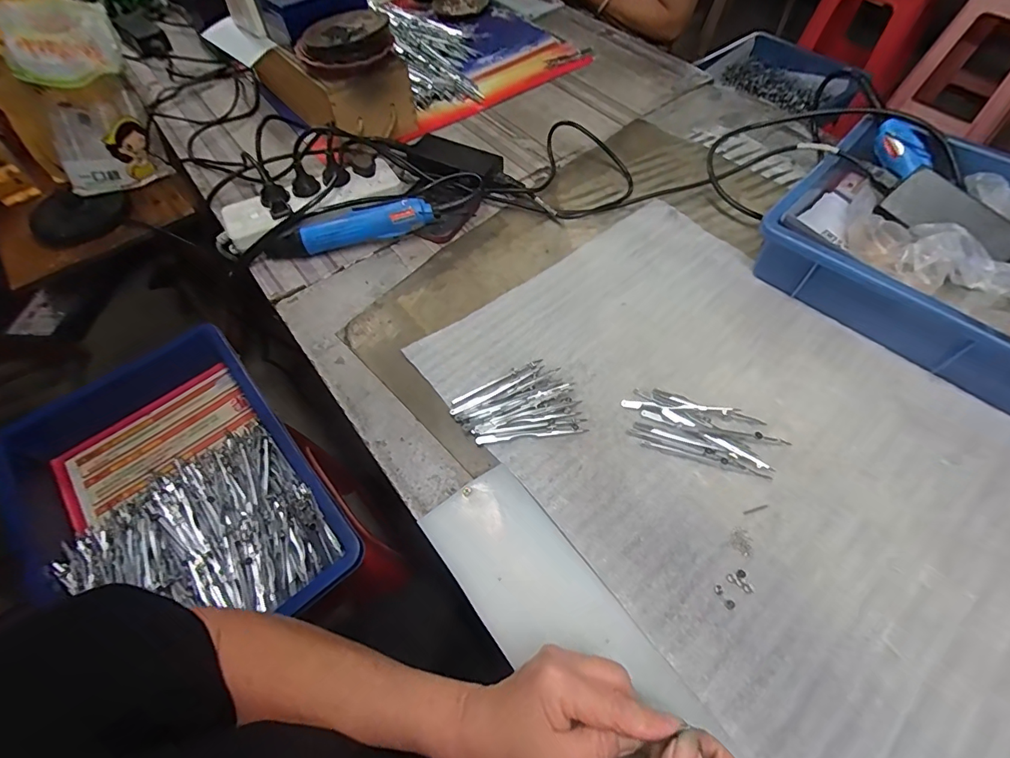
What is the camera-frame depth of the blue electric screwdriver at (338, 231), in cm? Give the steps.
Opposite edges: (266, 246), (433, 210)
True size across the view ≈ 22.4 cm
Size in pixels = sqrt((433 - 266)^2 + (246 - 210)^2) = 171 px
Focal length ≈ 460 px
Depth = focal length * true size / size in pixels = 460 * 22.4 / 171 = 60.3 cm
